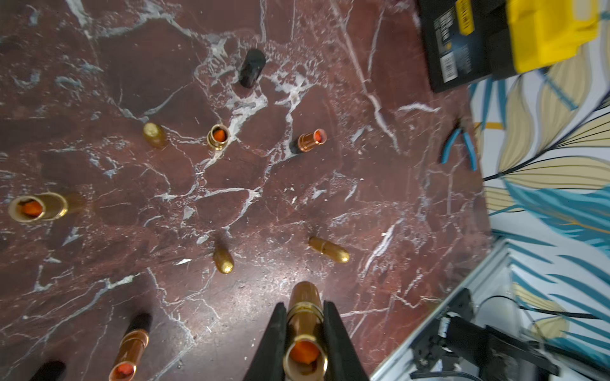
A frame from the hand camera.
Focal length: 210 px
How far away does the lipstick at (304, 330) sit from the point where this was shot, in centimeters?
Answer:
8.2cm
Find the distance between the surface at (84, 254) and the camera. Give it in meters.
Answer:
0.195m
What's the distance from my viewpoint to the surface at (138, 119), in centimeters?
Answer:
21.2cm
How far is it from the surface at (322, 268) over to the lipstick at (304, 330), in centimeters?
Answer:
24.0cm
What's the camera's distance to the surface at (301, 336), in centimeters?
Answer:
7.9cm
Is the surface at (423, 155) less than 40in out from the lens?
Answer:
yes
